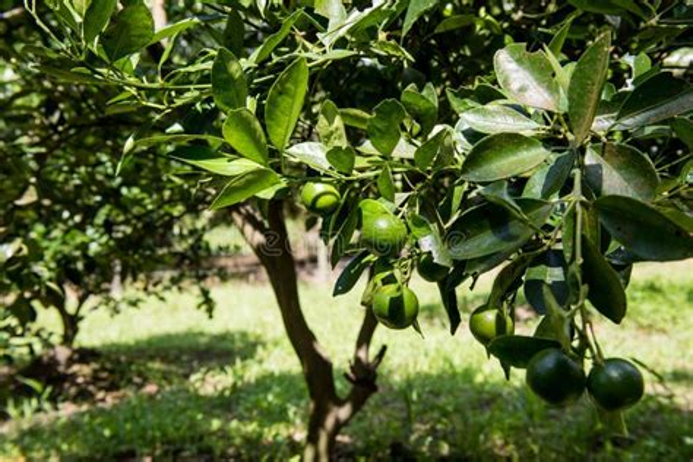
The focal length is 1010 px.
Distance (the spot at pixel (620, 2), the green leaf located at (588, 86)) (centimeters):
20.4
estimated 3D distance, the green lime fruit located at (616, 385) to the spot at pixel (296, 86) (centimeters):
39.6
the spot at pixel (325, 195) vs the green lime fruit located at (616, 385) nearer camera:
green lime fruit located at (616, 385)
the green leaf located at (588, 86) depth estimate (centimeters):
85.0
